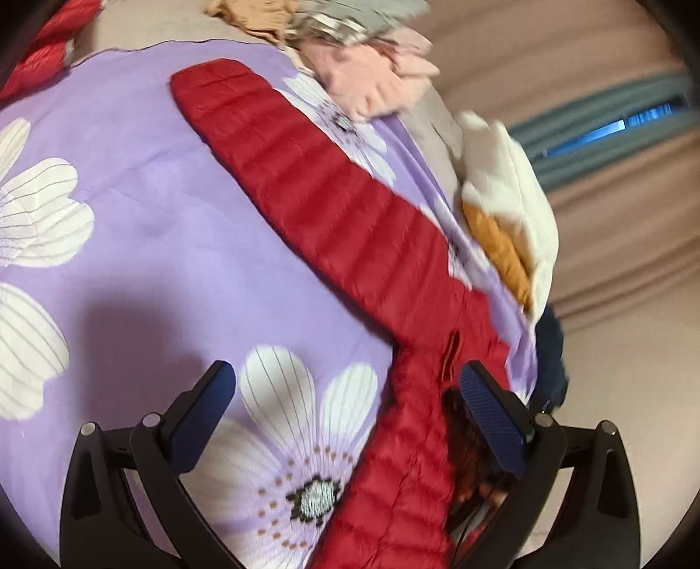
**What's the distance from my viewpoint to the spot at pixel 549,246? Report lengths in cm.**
57.4 cm

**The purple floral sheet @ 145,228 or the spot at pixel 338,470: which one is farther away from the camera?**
the spot at pixel 338,470

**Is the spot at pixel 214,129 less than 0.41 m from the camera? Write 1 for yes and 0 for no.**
1

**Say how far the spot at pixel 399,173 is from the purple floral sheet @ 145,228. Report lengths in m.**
0.450 m

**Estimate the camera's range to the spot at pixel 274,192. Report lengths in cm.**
23.1 cm

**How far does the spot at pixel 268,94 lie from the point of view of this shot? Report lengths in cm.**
24.2 cm

